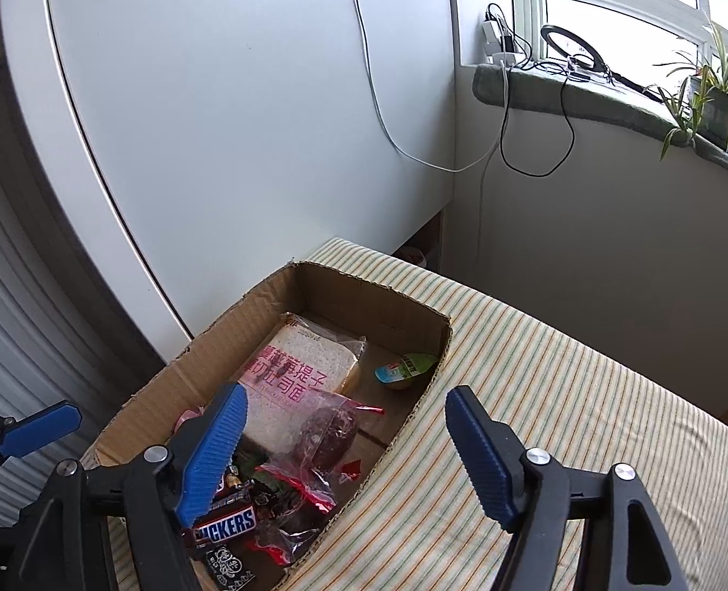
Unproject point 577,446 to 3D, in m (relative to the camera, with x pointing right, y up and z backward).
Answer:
(0.176, -0.121, -0.209)

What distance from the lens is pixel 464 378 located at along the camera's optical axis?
0.885ft

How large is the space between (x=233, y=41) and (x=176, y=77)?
67mm

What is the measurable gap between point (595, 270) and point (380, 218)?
460 millimetres

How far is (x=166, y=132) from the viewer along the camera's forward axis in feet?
0.713

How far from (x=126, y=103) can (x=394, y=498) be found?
360mm

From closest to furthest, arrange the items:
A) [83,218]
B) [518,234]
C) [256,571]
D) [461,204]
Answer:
[256,571] < [83,218] < [518,234] < [461,204]

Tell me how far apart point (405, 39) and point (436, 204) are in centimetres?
35.4

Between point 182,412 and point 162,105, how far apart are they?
0.859ft

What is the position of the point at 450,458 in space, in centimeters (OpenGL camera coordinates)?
(6.6, -12.1, -22.0)

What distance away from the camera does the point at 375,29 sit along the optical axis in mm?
340

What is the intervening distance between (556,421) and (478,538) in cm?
11.5

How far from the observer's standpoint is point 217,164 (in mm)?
273

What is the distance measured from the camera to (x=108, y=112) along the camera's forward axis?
0.546 feet

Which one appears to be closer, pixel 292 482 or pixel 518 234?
pixel 292 482

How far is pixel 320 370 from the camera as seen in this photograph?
235 mm

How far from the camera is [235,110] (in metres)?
0.261

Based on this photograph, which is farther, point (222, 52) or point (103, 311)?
point (103, 311)

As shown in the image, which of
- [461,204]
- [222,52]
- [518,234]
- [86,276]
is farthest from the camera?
[461,204]

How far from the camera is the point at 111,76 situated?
6.01 inches

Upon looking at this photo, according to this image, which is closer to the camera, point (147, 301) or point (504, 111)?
point (147, 301)

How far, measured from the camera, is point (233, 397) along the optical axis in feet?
0.328

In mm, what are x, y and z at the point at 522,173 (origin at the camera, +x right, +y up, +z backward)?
(301, 229, -545)
